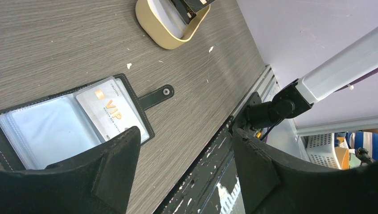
Lateral shift needed to align the end effector with the white VIP credit card at (109, 111)?
Probably 0.098m to the left.
Forward gap along the approach axis between gripper tips and the white VIP credit card at (109, 111)?
0.070m from the fingertips.
What's the straight-line gap from fingertip to the black card holder at (131, 92)?
Around 0.156m to the black card holder at (131, 92).
